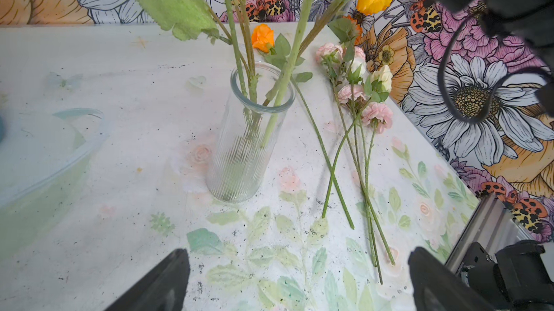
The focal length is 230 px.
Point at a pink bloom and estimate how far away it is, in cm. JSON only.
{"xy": [376, 111], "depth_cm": 54.4}
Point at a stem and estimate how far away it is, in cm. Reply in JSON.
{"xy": [325, 153], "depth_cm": 47.7}
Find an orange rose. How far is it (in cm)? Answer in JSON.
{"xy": [262, 34], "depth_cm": 55.4}
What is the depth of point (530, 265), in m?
0.34
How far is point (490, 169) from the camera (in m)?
0.62
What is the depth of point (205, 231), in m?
0.32
